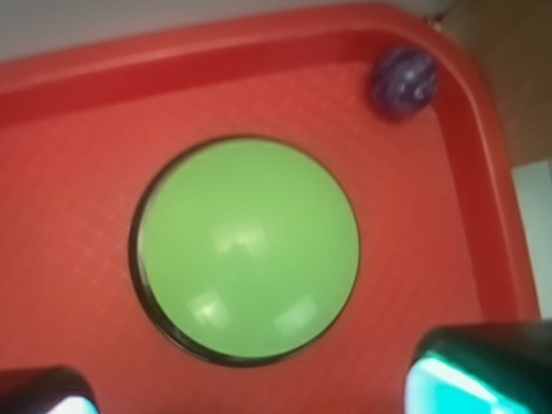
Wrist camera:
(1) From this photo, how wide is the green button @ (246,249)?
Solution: 7 centimetres
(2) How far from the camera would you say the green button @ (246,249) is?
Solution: 13 centimetres
